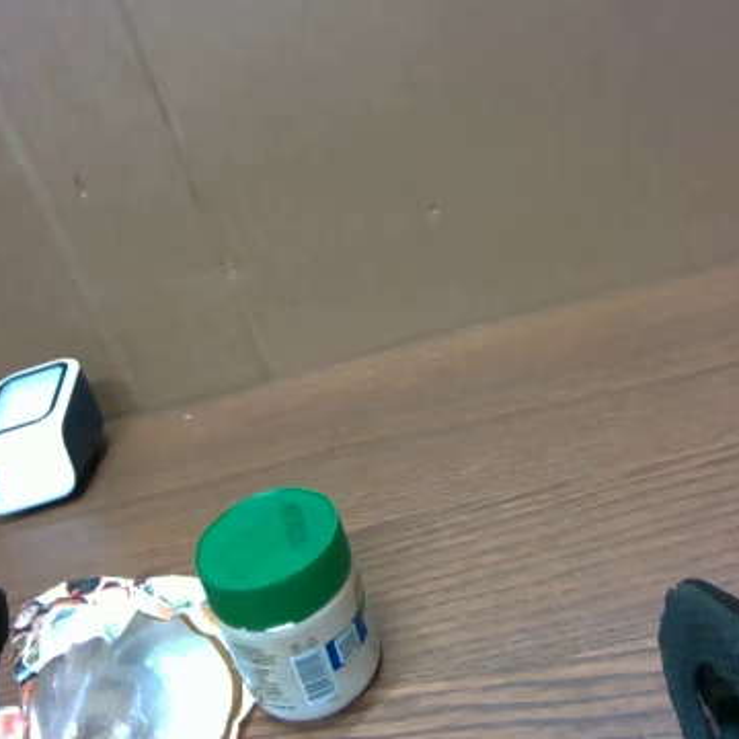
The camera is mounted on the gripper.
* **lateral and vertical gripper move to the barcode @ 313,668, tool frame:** Left: 1.4 cm; down: 16.1 cm.
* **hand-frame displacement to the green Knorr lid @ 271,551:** Left: 3.2 cm; down: 11.7 cm; forward: 15.2 cm.
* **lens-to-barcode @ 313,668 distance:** 28.1 cm.
